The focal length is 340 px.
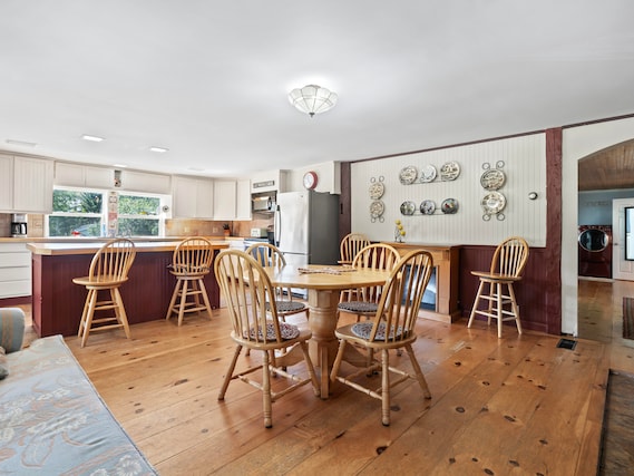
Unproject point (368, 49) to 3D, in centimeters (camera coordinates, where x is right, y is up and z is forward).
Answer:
(31, 115, 207)

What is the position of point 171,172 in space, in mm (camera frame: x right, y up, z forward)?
(-2750, 1239, 6231)

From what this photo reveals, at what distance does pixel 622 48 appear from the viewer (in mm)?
2113

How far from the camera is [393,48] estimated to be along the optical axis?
206 cm

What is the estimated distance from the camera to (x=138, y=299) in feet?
11.8

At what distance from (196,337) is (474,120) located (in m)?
3.42

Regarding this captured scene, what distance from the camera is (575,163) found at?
11.5ft

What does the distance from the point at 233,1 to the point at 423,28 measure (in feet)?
3.35

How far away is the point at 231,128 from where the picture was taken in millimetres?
3644

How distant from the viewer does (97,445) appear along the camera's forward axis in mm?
973

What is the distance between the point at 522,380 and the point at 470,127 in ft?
8.06

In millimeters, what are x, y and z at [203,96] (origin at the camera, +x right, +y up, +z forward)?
(-946, 1176, 2762)

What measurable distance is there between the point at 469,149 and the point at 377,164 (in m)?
1.30

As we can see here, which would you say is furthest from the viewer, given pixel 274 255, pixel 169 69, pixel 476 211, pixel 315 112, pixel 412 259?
pixel 476 211

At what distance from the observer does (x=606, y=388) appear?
7.73 feet

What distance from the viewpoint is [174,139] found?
4069 mm

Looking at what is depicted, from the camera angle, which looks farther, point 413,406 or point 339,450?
point 413,406

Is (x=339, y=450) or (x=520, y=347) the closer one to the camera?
(x=339, y=450)

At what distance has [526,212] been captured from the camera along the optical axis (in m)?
3.83

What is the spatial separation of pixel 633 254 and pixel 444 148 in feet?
20.5

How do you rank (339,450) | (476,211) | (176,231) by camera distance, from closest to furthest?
(339,450) → (476,211) → (176,231)

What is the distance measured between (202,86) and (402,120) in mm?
1920

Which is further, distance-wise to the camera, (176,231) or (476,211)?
(176,231)
